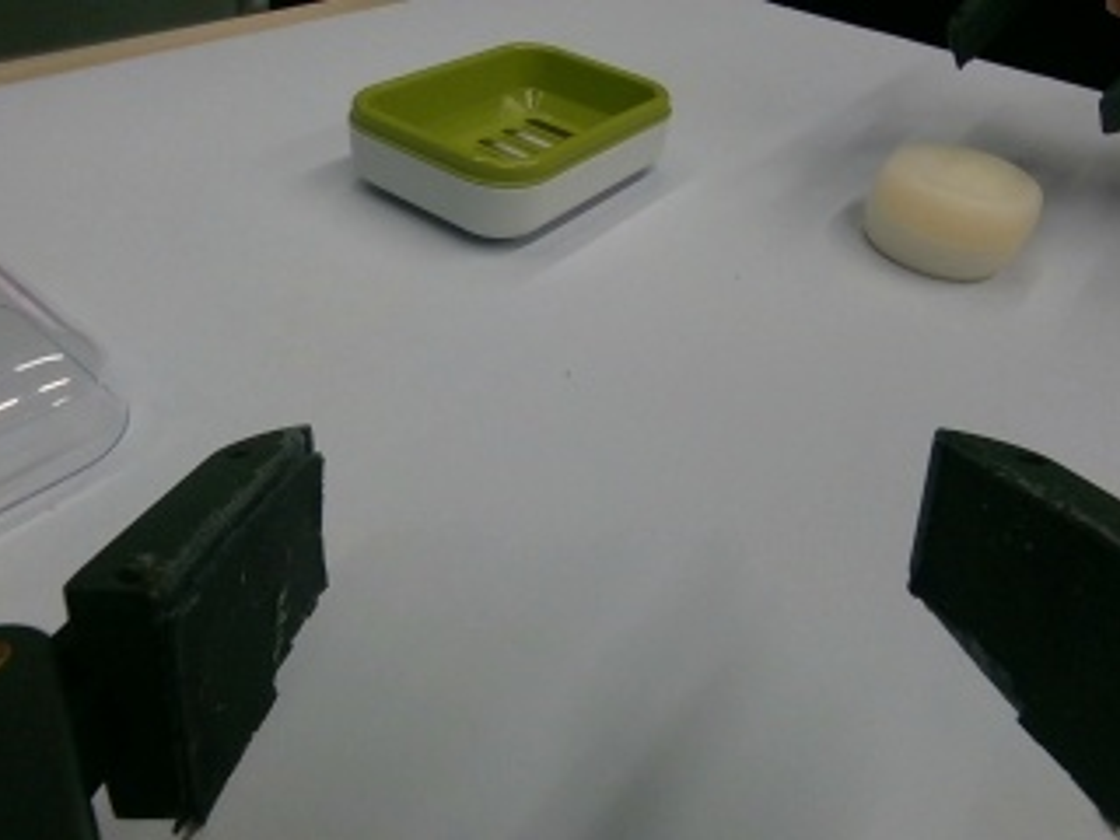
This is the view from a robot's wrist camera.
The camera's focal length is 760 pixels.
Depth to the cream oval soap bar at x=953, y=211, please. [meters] 0.299 meters
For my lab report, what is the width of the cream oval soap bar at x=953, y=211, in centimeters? 6.4 centimeters
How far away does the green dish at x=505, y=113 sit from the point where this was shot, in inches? 14.4 inches
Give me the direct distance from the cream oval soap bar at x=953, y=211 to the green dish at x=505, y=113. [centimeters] 20.4 centimeters
